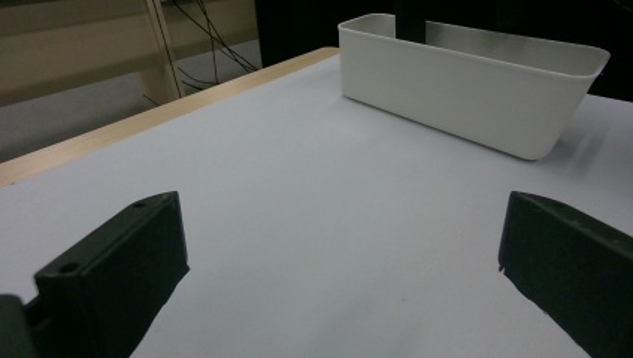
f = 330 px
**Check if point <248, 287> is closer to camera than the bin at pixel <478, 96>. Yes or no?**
Yes

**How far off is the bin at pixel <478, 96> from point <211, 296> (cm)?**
31.0 cm

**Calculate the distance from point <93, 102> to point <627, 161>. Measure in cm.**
238.7 cm

